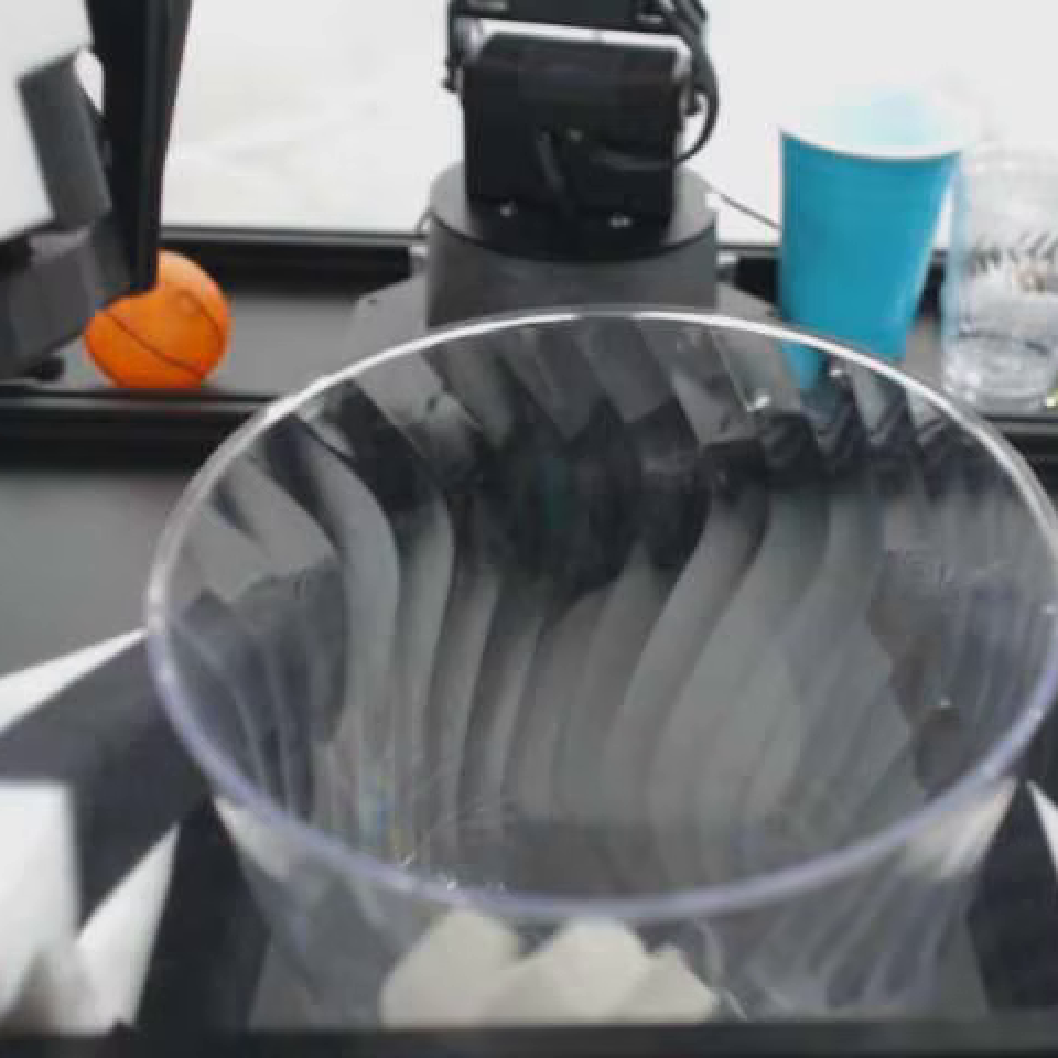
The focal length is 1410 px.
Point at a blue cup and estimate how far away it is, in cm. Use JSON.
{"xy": [862, 210], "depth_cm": 62.1}
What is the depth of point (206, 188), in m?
0.816
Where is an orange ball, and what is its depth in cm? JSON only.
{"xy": [159, 320], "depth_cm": 59.9}
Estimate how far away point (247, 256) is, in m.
0.729
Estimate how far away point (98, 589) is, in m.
0.515
